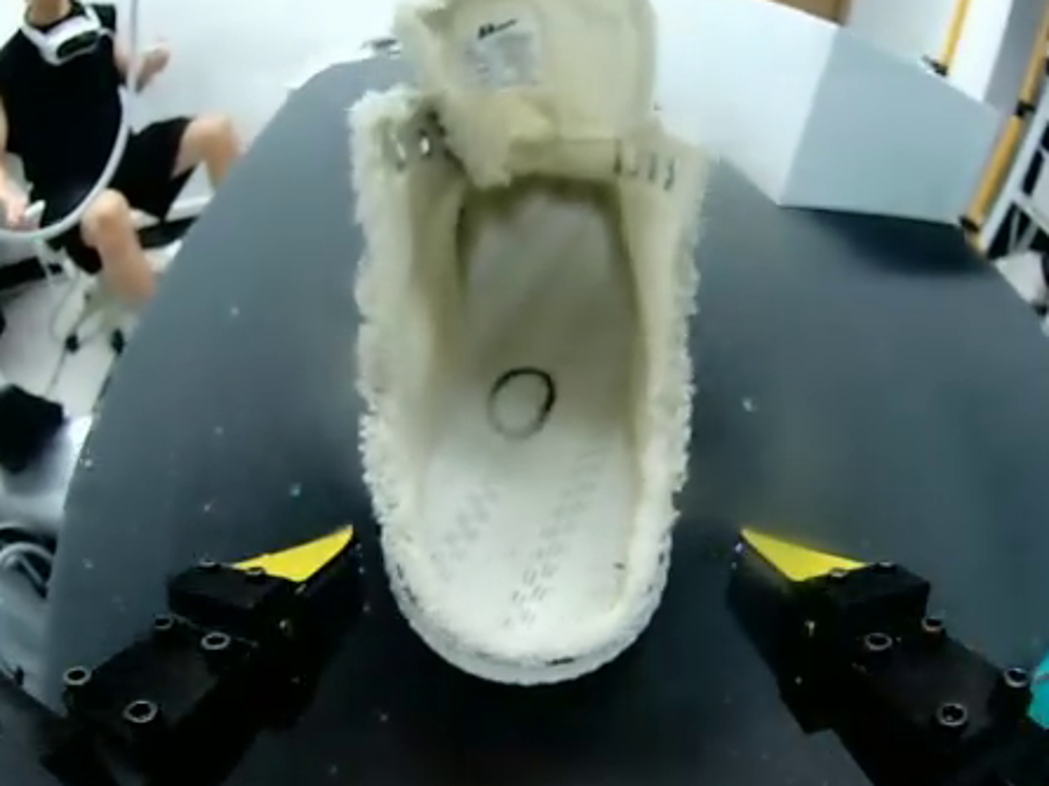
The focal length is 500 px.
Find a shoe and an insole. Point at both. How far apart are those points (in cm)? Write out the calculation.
Shoe: at (568, 309), depth ≈ 20.1 cm
Insole: at (532, 481), depth ≈ 14.5 cm
Gap in the image plane ≈ 5.8 cm
Depth gap = 20.1 - 14.5 = 5.6 cm
Total distance = sqrt(gap in the image plane^2 + depth gap^2) = sqrt(5.8^2 + 5.6^2) = 8.1 cm
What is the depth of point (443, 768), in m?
0.10
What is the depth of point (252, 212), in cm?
25.7
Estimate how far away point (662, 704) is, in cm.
11.2
